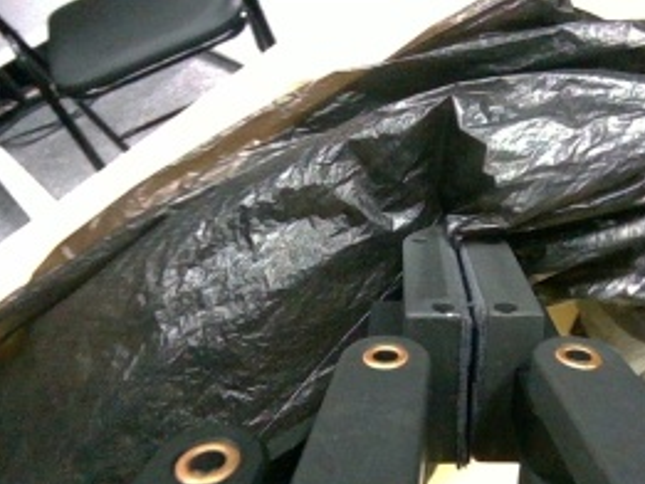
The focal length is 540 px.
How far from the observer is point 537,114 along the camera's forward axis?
116mm

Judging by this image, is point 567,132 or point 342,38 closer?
point 567,132

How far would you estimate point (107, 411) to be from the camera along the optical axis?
119 millimetres

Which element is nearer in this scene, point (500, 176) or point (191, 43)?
point (500, 176)

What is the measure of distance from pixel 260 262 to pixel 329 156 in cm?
3.0

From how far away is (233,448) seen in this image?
0.061 meters

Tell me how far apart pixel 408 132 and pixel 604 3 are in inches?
16.58

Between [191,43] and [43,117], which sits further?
[43,117]

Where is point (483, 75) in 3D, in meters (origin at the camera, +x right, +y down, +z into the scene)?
(0.043, -0.045, 0.140)

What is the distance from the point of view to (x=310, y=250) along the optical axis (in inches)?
4.82

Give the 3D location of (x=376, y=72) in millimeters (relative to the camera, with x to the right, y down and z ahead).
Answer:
(15, -47, 150)

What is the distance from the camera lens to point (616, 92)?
4.42 inches

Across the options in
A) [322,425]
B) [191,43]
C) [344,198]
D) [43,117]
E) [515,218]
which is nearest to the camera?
[322,425]

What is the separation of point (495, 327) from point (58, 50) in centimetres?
122.3

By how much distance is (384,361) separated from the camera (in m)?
0.075

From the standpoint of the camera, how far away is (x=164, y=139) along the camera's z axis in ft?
1.564

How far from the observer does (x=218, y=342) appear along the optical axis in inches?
4.69

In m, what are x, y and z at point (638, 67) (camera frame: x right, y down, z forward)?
(0.081, -0.045, 0.129)

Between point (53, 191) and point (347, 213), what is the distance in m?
1.686

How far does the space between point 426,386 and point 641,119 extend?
0.258 ft

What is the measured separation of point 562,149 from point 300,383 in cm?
7.6

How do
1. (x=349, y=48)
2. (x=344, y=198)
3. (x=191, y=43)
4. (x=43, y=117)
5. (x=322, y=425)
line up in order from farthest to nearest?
(x=43, y=117), (x=191, y=43), (x=349, y=48), (x=344, y=198), (x=322, y=425)

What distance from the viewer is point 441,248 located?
10.8cm
